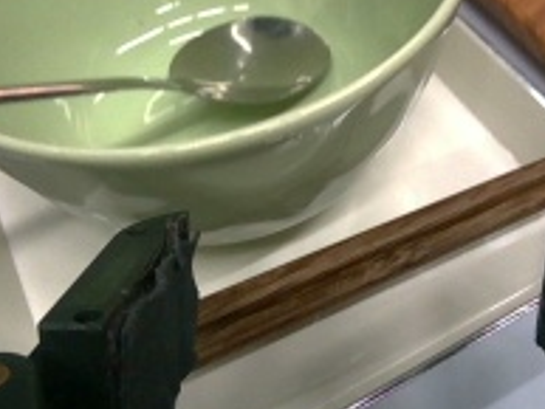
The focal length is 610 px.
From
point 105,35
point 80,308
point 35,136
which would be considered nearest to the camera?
point 80,308

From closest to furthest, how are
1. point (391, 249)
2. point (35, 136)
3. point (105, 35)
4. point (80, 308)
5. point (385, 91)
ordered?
point (80, 308)
point (385, 91)
point (391, 249)
point (35, 136)
point (105, 35)

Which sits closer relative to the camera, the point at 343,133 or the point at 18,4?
the point at 343,133

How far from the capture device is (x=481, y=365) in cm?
13.8

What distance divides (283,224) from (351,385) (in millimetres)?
40

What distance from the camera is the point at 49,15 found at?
0.169 metres

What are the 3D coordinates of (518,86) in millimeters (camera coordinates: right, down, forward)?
(66, -32, 162)

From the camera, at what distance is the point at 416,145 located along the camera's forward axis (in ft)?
0.567

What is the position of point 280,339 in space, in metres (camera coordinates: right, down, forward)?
(0.002, 0.032, 0.144)

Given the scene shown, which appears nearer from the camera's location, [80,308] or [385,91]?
[80,308]

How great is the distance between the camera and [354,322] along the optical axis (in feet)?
0.477

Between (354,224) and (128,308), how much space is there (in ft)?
0.310

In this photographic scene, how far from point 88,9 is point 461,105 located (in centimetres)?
10.9

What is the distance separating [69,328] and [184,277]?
23 millimetres

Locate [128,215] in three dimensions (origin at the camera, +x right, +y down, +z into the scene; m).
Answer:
(-0.024, 0.002, 0.106)

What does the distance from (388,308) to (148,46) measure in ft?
0.343

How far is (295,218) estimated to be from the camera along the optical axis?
136 mm

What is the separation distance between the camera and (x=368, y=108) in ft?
0.356

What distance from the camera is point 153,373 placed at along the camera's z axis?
0.258ft

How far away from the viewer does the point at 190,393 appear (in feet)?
0.460

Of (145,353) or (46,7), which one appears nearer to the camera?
(145,353)

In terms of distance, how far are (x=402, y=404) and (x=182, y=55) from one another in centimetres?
10.6

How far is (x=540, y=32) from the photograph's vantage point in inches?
7.02
